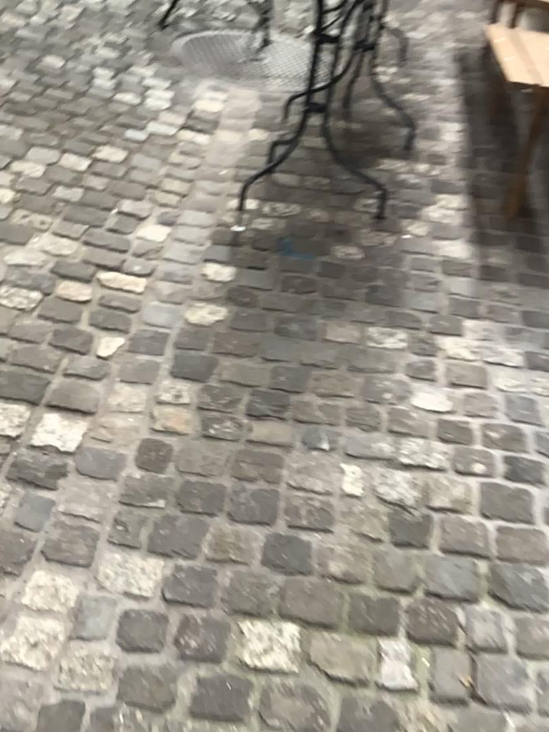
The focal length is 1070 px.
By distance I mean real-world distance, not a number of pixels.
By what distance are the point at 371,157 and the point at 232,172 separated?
506 millimetres

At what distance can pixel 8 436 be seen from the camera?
6.93 ft

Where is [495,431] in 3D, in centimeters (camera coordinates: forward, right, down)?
(230, 47, 14)

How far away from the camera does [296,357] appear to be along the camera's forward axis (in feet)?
8.12

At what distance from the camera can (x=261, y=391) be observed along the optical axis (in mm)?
2352

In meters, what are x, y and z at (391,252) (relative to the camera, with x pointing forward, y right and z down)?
(2.92, 0.32, -0.31)

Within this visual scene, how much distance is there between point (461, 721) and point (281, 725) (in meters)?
0.28

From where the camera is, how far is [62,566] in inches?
74.0

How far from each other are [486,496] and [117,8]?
2.97 metres

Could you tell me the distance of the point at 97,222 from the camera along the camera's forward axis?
2.85m

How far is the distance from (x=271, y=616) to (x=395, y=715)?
264 mm

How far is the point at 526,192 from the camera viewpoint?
3.21 meters

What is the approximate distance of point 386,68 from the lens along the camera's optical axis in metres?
4.24

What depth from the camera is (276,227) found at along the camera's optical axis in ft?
9.79

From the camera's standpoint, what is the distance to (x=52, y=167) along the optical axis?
10.0 feet

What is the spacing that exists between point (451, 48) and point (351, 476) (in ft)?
9.49

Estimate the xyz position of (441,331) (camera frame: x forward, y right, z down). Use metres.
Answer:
(2.61, 0.41, -0.08)
